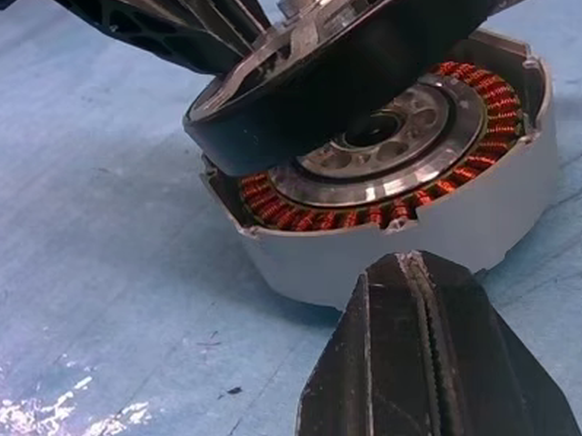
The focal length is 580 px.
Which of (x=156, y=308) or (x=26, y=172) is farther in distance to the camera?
(x=26, y=172)

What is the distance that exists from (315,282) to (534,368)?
0.076 m

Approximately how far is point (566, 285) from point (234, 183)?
0.093 metres

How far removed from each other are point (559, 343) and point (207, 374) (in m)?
0.086

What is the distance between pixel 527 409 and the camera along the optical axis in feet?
0.204

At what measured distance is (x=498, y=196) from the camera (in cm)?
12.5

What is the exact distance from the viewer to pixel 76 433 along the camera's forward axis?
0.504ft

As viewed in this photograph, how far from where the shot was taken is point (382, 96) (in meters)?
0.101

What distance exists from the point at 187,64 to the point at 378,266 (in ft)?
0.302

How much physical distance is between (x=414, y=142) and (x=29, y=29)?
0.447m

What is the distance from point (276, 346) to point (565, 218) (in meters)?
0.084

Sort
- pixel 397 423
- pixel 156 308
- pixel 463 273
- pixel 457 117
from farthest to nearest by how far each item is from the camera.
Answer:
1. pixel 156 308
2. pixel 457 117
3. pixel 463 273
4. pixel 397 423

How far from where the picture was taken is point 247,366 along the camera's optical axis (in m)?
0.150

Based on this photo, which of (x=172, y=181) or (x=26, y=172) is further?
(x=26, y=172)

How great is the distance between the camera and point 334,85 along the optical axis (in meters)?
0.098

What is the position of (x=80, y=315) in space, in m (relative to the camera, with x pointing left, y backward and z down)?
(0.066, -0.189, 0.031)

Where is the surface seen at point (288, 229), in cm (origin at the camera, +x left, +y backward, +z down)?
(0.1, -14.4, 0.3)

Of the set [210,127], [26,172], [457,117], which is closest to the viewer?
[210,127]

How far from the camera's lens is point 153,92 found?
307 mm

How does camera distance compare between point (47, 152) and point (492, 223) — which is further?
point (47, 152)

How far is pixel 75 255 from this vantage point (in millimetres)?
216

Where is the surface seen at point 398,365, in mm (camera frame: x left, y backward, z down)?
(-13, -68, 17)

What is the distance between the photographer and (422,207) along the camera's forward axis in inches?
4.80
